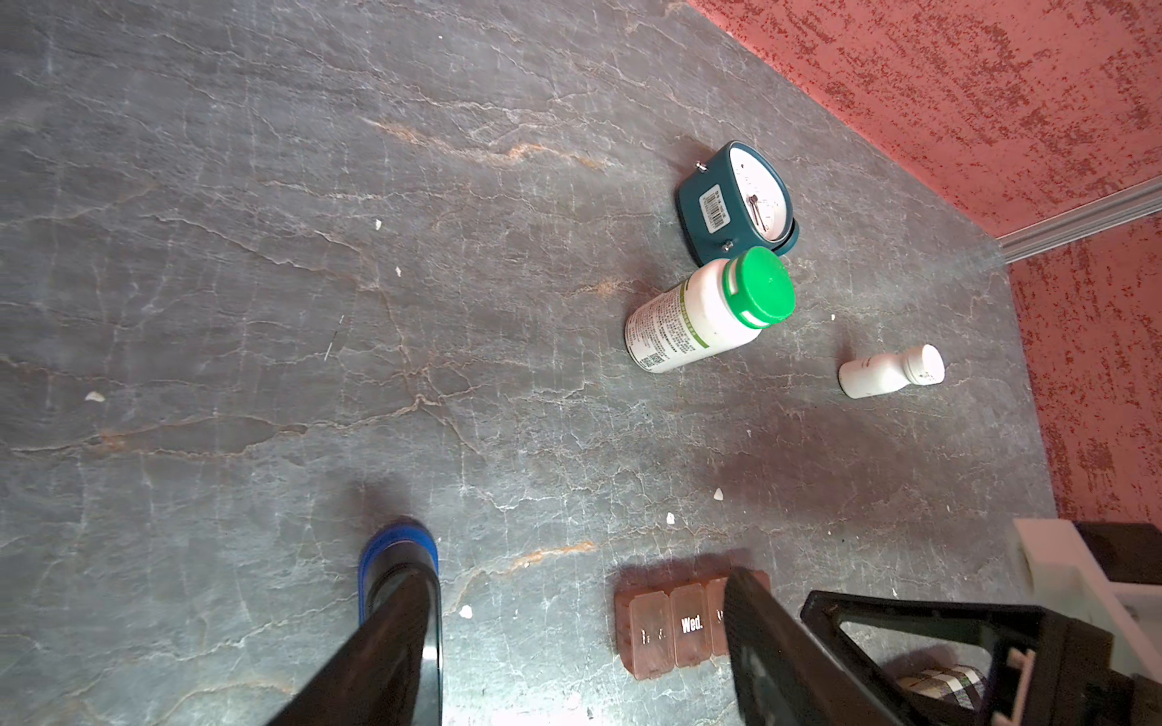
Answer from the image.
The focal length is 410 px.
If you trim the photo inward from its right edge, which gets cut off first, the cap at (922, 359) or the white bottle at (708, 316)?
the cap

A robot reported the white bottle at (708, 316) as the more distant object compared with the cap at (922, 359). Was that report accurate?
no

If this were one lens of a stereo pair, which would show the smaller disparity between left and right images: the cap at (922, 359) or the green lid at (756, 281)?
the cap

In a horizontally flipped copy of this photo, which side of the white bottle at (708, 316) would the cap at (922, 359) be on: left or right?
left

